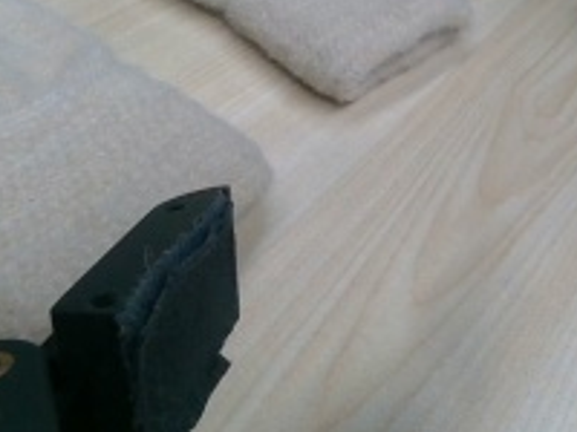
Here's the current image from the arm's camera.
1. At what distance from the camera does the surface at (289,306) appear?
Maybe 15.1 cm.
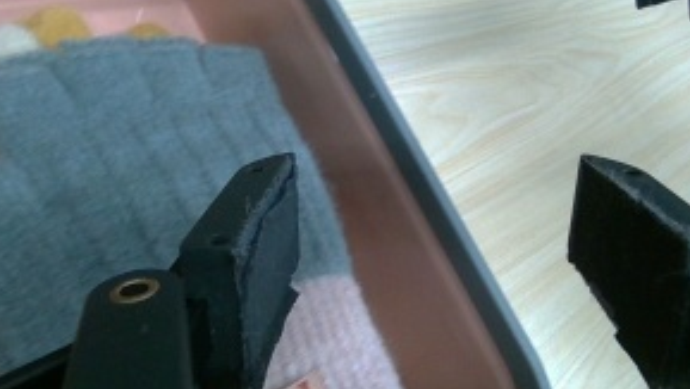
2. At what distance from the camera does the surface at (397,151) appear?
Maybe 17.3 cm.
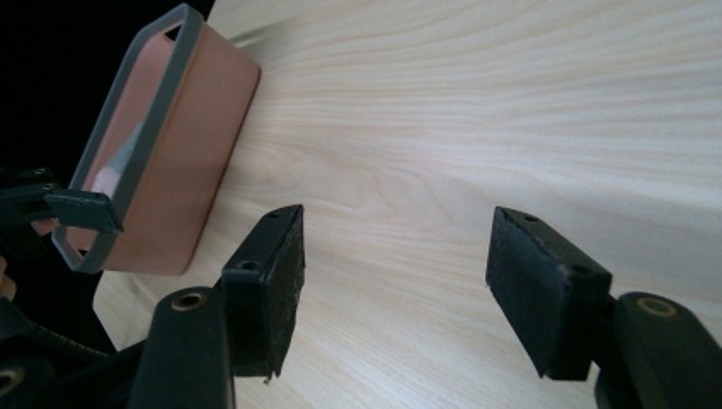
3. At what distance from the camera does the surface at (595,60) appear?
Maybe 17.5 cm.
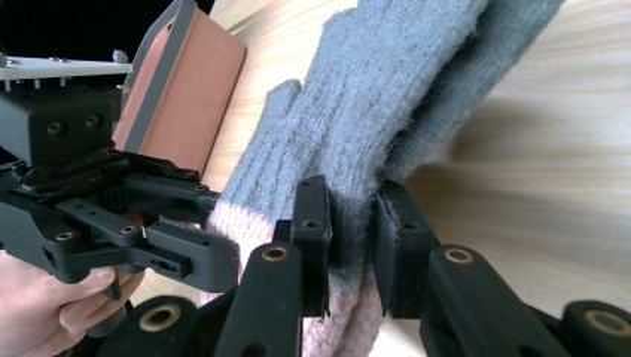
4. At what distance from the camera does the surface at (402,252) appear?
Maybe 7.1 cm.
